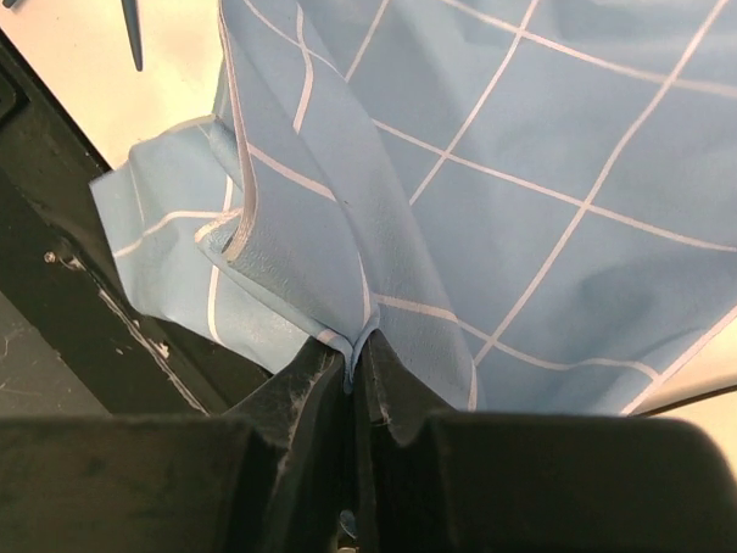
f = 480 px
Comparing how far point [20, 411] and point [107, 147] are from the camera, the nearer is point [107, 147].
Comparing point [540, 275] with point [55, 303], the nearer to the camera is point [540, 275].
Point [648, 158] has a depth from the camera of 0.296 m.
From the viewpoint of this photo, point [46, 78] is 0.313 m away.
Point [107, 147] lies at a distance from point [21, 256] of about 0.113 m.
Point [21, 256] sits 0.351 m from the camera.
